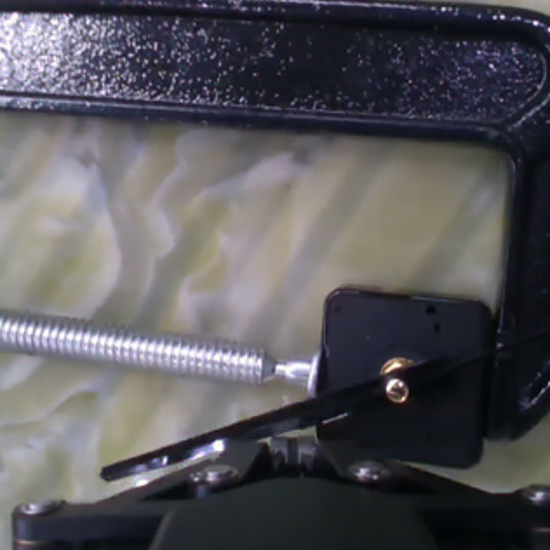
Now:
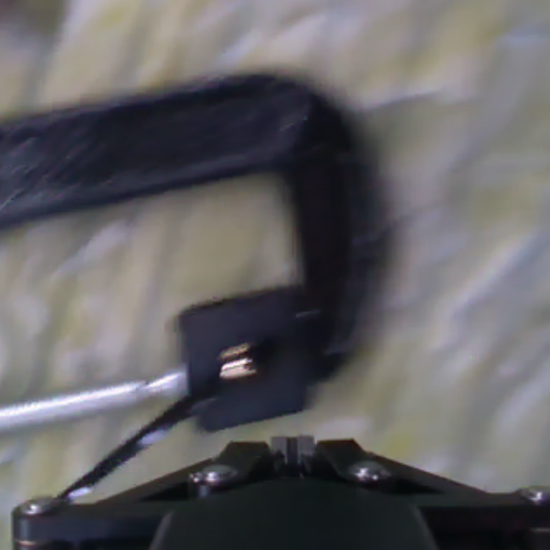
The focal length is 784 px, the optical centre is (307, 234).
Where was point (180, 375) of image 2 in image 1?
[311, 367]
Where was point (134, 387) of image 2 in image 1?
[256, 361]
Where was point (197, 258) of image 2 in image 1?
[379, 228]
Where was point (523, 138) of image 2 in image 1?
out of view
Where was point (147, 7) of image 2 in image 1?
out of view
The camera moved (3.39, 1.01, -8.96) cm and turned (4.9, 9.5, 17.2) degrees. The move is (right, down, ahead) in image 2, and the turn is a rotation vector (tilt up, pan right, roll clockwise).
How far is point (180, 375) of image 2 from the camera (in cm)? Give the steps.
Match in image 1: (311, 367)
Lens distortion: small
With the camera's turn undone = (311, 367) rotated by (-4.9, -9.5, -17.2) degrees = (231, 450)
Disparity in y = 450 − 375 = 75 px
Pixels from centre = 450 − 234 = 216 px
Depth = (focal length × move down − pixels from centre × move ahead) ÷ disparity = (784 × 1.01 − 216 × (-8.96)) ÷ 75 = (791.84 − (-1935.36)) ÷ 75 = 2727.2 ÷ 75 = 36.4 cm
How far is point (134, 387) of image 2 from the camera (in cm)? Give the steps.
Match in image 1: (256, 361)
Lens distortion: small
With the camera's turn undone = (256, 361) rotated by (-4.9, -9.5, -17.2) degrees = (175, 463)
Disparity in y = 463 − 387 = 76 px
Pixels from centre = 463 − 234 = 229 px
Depth = (focal length × move down − pixels from centre × move ahead) ÷ disparity = (784 × 1.01 − 229 × (-8.96)) ÷ 76 = (791.84 − (-2051.84)) ÷ 76 = 2843.68 ÷ 76 = 37.4 cm
